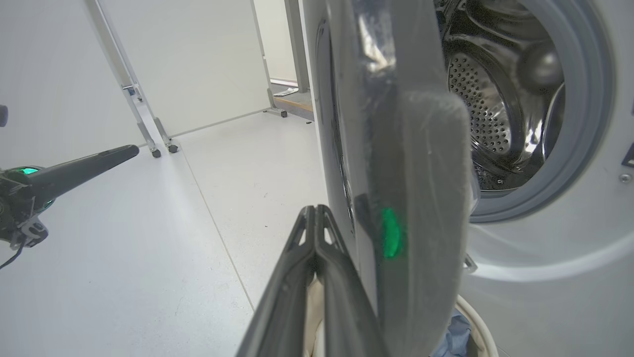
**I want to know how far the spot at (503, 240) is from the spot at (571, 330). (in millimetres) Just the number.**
119

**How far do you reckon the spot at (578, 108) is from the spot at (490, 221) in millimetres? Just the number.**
169

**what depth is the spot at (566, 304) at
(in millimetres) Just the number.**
259

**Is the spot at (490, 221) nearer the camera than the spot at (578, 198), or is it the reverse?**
spot at (578, 198)

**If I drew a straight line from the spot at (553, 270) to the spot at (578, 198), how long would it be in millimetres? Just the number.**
93

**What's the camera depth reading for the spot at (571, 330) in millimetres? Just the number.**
262

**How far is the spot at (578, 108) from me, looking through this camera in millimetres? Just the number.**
211

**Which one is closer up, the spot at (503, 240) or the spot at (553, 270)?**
spot at (553, 270)

